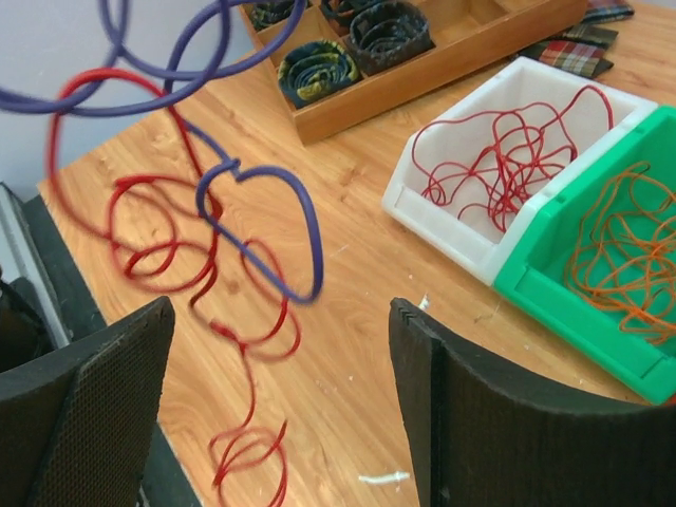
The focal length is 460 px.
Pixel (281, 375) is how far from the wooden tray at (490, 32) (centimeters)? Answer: 41.4
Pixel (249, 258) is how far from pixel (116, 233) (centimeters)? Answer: 17.6
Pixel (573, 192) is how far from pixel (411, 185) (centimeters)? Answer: 12.5
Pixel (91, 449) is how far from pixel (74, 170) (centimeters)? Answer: 59.8
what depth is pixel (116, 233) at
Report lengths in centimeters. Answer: 49.1
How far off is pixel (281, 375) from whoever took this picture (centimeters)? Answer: 36.2
